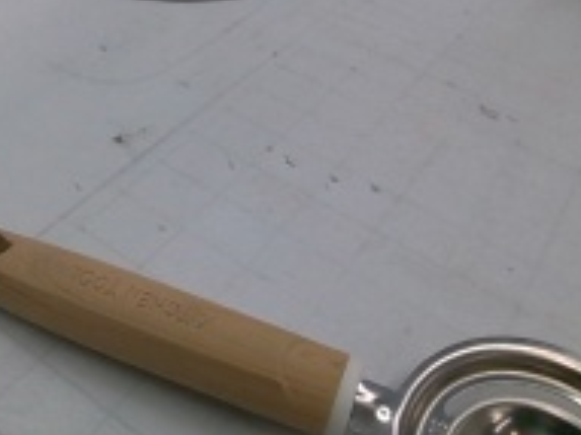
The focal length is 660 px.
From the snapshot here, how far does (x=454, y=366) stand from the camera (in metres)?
0.17

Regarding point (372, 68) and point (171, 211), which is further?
point (372, 68)

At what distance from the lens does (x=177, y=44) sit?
0.27 m

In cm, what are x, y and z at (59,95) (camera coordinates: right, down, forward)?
(-8.5, -4.5, 23.4)

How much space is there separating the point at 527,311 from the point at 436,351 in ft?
0.12

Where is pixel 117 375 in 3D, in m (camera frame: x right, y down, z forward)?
(-0.043, 0.039, 0.161)

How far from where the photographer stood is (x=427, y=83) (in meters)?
0.28

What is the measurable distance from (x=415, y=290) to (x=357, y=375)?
52mm

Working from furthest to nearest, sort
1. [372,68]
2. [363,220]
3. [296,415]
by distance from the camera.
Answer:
[372,68], [363,220], [296,415]

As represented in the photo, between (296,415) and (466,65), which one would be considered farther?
(466,65)

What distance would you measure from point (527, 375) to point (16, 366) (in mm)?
127

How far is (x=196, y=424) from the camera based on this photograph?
0.512ft

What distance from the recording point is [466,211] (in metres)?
0.23

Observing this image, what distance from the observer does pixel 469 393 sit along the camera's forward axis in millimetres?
164

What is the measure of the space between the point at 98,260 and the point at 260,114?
9.1 centimetres

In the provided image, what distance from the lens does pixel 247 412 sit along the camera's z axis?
161mm

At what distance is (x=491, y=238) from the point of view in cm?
22.1

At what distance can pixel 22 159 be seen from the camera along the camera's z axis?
0.21 meters

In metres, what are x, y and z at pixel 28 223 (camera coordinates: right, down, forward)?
(-0.078, 0.002, 0.190)

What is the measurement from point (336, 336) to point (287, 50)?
0.14 m

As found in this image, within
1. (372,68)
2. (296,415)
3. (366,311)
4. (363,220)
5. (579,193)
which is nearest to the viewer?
(296,415)

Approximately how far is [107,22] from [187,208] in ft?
0.37
